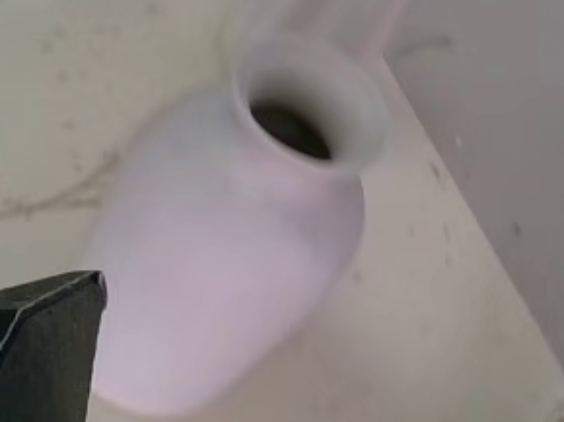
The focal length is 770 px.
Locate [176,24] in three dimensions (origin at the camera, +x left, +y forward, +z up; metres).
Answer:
(0.056, 0.407, 0.099)

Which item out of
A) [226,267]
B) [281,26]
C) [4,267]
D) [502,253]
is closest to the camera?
[226,267]

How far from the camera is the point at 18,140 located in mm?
323

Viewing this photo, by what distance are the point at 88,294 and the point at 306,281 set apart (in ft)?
0.401

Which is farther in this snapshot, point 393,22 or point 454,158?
point 454,158

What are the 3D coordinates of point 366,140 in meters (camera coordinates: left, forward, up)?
(-0.023, 0.211, 0.019)

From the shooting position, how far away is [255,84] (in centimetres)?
21.0

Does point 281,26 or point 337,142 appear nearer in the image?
point 337,142

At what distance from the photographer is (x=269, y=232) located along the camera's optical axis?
204 millimetres

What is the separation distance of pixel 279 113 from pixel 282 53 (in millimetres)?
17

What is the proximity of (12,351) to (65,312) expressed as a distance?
0.059 ft

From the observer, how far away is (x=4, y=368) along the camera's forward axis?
70 millimetres

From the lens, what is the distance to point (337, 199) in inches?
8.33

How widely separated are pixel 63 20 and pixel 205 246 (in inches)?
8.17

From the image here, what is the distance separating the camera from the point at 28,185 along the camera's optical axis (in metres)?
0.313

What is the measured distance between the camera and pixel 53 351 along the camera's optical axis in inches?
3.34

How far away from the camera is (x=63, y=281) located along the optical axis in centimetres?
9.7

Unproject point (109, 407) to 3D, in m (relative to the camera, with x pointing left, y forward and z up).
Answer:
(0.062, 0.279, -0.072)

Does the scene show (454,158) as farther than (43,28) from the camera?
Yes

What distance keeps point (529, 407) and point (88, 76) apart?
0.869 ft

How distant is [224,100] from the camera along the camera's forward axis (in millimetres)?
212

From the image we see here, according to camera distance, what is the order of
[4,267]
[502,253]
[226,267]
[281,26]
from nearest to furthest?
[226,267], [4,267], [281,26], [502,253]
